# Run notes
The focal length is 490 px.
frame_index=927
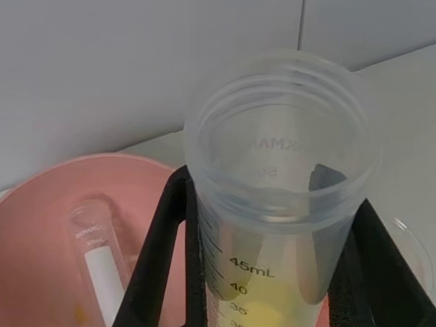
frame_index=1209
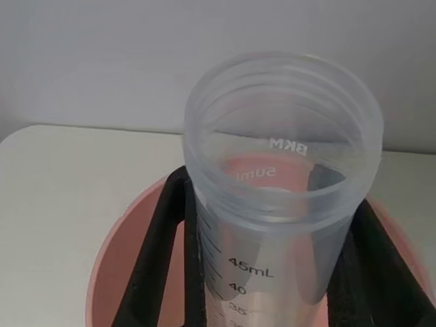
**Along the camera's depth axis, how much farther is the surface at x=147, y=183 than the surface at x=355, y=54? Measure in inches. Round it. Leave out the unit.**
2

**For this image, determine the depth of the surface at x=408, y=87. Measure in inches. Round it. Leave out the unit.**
11

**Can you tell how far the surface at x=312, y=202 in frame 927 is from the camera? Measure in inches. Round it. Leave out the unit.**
3

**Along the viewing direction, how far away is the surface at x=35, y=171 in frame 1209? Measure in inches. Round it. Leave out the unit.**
13

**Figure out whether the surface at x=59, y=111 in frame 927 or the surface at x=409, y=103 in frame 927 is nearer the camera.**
surface at x=59, y=111 in frame 927

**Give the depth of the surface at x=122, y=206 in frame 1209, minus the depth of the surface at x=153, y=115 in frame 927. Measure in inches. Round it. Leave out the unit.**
-4

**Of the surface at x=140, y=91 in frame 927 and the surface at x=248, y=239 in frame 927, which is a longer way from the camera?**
surface at x=140, y=91 in frame 927

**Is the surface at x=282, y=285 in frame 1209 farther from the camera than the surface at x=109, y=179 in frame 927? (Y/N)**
N

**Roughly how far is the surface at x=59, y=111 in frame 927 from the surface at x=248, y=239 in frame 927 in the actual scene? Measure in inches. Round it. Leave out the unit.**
12

